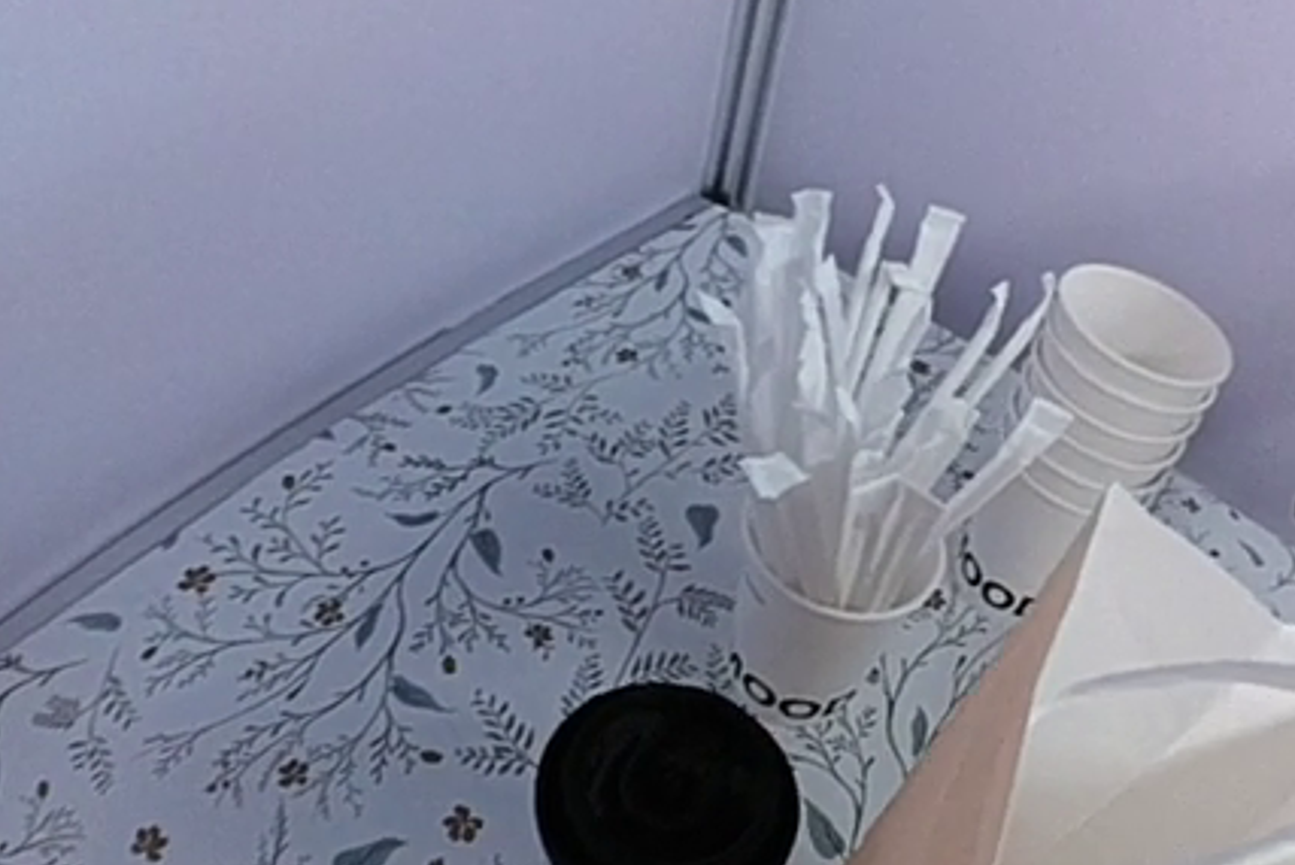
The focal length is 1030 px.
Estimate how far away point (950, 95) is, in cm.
69.2
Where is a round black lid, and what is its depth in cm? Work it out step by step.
Pixel: (665, 790)
Endpoints: (538, 805), (799, 805)
Span in the image = 799 − 538 = 261 px
Real span ≈ 8.7 cm
Distance = focal length × real span / span in the image = 1030 × 8.7 / 261 = 34.3 cm
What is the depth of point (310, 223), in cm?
50.9
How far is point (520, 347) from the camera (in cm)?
64.1
